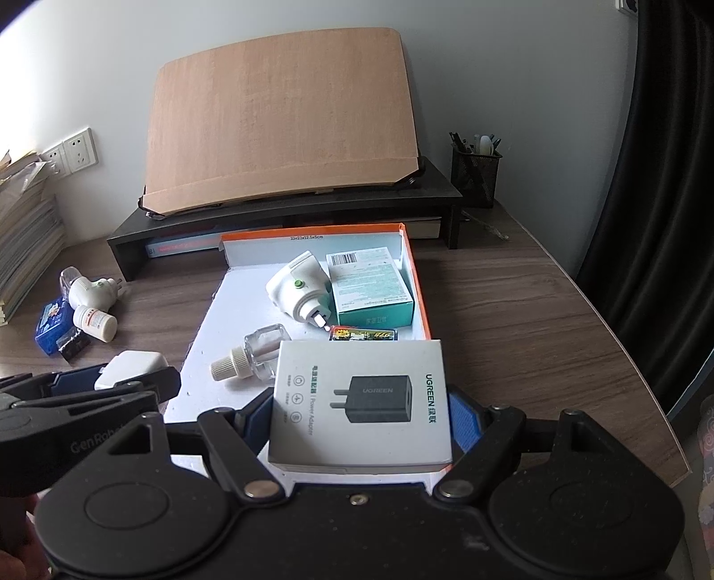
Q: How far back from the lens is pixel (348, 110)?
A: Roughly 38.8cm from the viewpoint.
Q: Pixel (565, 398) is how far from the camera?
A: 24.6cm.
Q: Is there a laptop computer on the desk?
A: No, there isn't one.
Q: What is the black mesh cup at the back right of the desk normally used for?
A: Holding pens and pencils
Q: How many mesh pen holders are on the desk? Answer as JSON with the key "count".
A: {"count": 1}
